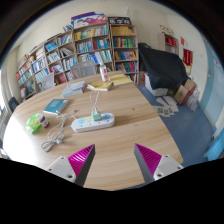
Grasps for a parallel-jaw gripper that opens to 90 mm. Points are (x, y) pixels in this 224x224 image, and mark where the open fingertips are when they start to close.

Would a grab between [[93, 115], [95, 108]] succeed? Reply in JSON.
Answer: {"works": true}

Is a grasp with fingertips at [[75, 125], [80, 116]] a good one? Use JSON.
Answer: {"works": false, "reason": "finger_hits_object"}

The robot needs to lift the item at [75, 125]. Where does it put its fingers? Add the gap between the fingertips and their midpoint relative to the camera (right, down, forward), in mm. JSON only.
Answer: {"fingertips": [[88, 114], [97, 108]], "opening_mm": 57, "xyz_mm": [-91, -2, 413]}

